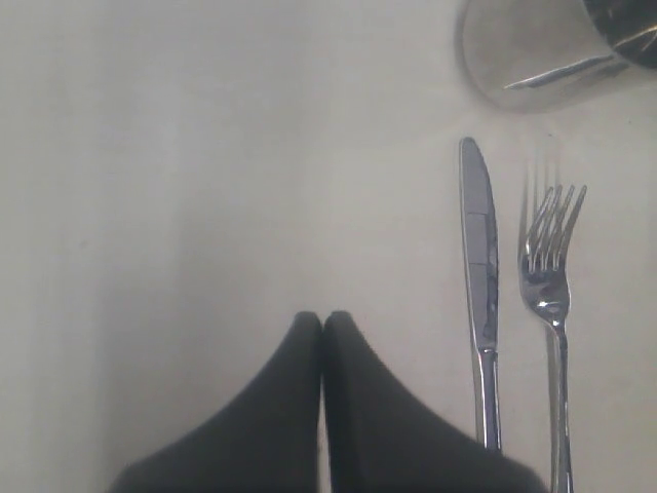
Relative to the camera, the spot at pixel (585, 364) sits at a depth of 26.1 centimetres.
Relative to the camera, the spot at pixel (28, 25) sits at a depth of 19.9 centimetres.
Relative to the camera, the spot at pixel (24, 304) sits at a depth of 19.5 centimetres.
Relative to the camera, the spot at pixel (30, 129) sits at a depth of 19.8 centimetres.
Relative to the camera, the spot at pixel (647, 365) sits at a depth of 27.1 centimetres.
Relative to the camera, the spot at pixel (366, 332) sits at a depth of 23.0 centimetres.
